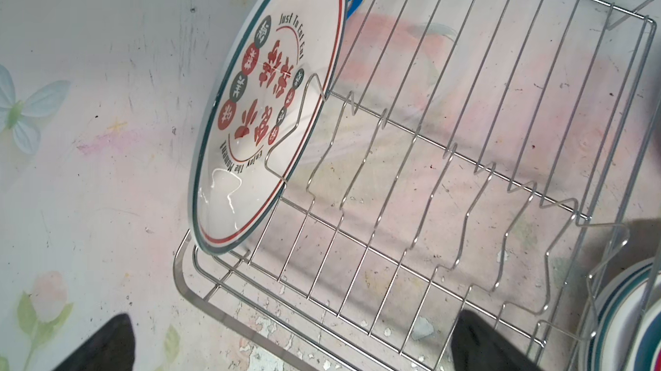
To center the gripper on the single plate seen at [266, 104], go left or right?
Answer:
Left.
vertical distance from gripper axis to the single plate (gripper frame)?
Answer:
0.4 inches up.
